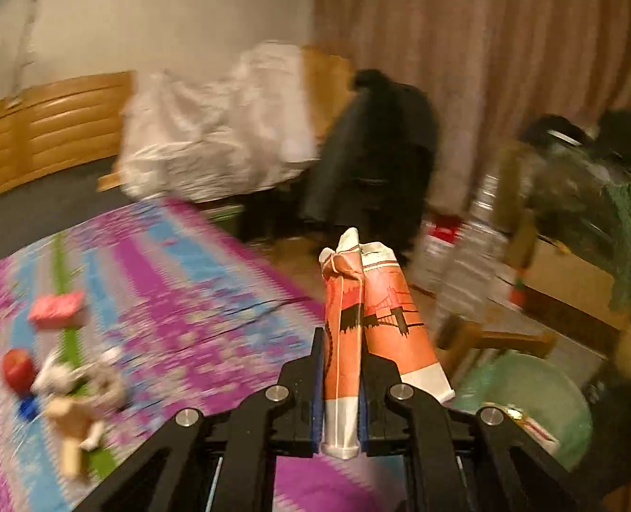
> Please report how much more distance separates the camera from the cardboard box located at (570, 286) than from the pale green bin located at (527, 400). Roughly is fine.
Roughly 14 cm
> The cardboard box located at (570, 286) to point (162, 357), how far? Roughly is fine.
Roughly 90 cm
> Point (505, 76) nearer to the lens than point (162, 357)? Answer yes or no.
No
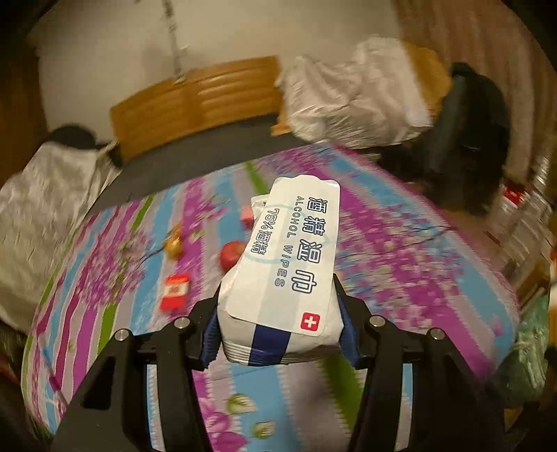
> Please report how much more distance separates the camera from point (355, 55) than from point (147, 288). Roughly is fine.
Roughly 87 cm
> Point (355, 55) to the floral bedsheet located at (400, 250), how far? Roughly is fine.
Roughly 183 cm
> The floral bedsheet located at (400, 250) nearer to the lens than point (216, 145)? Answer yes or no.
Yes
